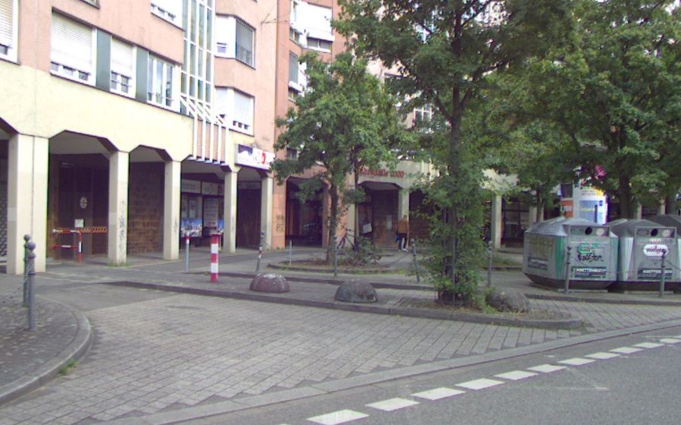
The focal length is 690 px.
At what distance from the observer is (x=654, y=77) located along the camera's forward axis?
18.3 metres

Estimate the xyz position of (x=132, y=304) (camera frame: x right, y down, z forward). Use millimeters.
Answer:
(-3437, 1474, 10972)

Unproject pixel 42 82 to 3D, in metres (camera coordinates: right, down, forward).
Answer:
(-7.05, -2.98, 15.46)

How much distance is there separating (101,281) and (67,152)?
715 cm

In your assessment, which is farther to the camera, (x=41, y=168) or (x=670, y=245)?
(x=41, y=168)

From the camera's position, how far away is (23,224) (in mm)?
14892

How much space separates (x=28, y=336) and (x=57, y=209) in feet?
44.0

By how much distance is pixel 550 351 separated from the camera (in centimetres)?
948

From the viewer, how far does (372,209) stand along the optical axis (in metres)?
40.3

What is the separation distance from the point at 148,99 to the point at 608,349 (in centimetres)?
1508

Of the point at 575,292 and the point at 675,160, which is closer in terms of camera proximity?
the point at 575,292

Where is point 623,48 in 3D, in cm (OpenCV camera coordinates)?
(702, -400, 1917)

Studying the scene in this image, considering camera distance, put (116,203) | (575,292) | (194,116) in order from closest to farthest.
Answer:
1. (575,292)
2. (116,203)
3. (194,116)

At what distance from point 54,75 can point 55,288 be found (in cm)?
587

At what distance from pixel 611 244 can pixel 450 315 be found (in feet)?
21.9

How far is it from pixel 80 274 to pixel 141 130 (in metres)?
5.74

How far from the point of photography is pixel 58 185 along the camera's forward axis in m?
19.6

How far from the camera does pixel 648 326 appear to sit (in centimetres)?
1203

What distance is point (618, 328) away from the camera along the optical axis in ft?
38.2

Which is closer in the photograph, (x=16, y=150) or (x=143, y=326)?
(x=143, y=326)

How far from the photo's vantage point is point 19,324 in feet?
26.4

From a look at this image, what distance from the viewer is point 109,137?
1812 centimetres

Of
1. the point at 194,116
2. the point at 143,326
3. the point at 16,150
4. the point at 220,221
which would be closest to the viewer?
the point at 143,326
